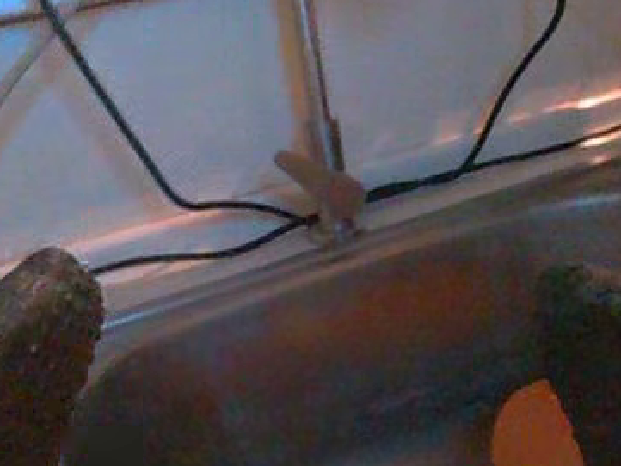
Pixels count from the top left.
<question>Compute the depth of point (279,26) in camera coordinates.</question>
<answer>Approximately 20.4in.</answer>
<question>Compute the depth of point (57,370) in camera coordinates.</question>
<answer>Approximately 3.3in.</answer>
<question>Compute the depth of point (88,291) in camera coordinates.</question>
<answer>Approximately 3.7in.</answer>
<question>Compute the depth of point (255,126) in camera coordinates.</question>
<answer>Approximately 21.0in.</answer>
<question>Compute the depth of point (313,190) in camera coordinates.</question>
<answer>Approximately 19.2in.</answer>
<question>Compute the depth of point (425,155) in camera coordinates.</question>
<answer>Approximately 23.8in.</answer>
